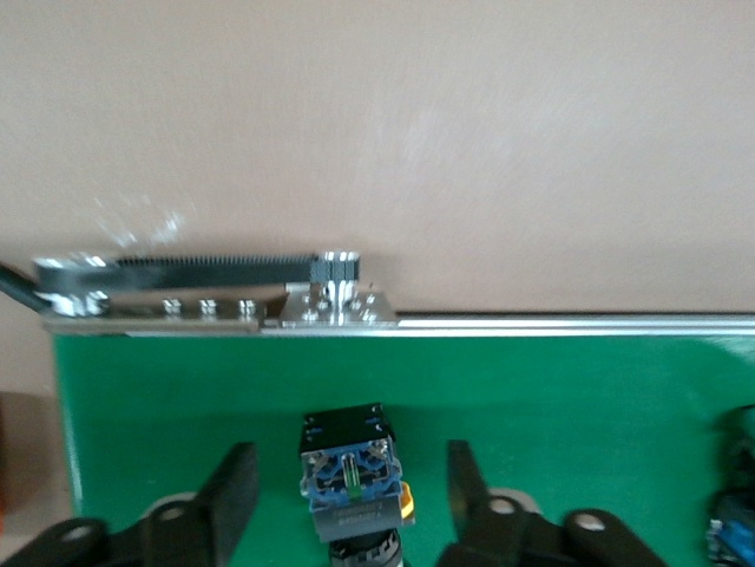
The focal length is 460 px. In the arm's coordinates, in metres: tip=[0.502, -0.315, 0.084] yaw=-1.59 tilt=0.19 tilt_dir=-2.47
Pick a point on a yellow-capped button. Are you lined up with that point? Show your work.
Yellow-capped button: pixel (353, 484)
Going straight down, the gripper lands at: (351, 455)
Gap right in the image ~ -0.001 m
Gap up in the image ~ -0.009 m
Image right, in the arm's axes = (cos(yaw), sin(yaw)) = (cos(-1.59), sin(-1.59)) = (-0.019, -1.000)
Image up, in the arm's axes = (-sin(yaw), cos(yaw)) = (1.000, -0.019)
Move = gap right * image right + gap up * image up = -0.001 * (-0.019, -1.000) + (-0.009) * (1.000, -0.019) = (-0.009, 0.001) m
Goal = tip + move = (0.502, -0.315) + (-0.009, 0.001) = (0.493, -0.314) m
Distance to move = sqrt((-0.009)**2 + 0.001**2) = 0.009 m
Lined up (within 0.02 m)? 0.009 < 0.02, so yes
